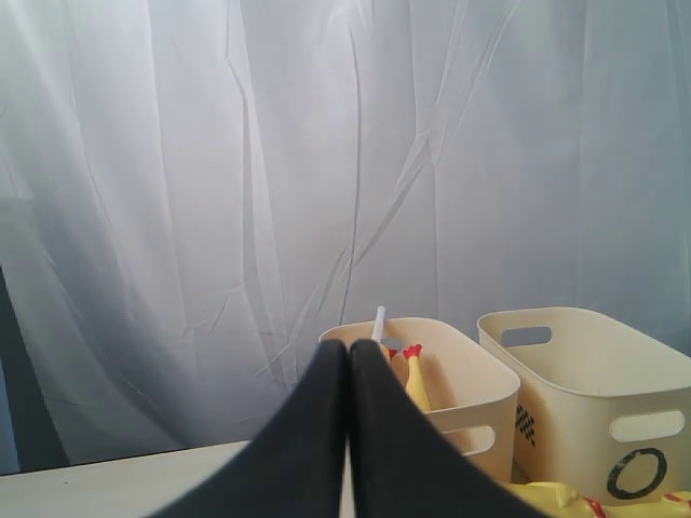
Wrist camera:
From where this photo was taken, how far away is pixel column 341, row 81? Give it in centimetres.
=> 77.0 centimetres
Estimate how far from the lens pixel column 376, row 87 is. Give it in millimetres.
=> 779 millimetres
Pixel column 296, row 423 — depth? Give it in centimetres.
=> 8.1 centimetres
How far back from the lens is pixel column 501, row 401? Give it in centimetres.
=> 50.3 centimetres
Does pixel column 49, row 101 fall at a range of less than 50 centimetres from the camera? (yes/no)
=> no
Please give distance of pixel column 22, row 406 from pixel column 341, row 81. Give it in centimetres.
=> 73.2 centimetres
